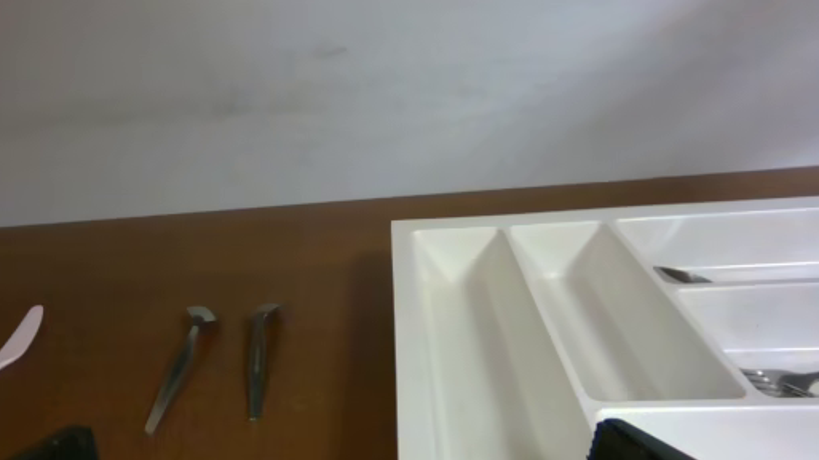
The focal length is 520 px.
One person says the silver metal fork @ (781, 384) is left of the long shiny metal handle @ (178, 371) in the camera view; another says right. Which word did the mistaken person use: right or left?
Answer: Left.
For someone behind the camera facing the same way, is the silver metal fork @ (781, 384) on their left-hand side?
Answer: No.
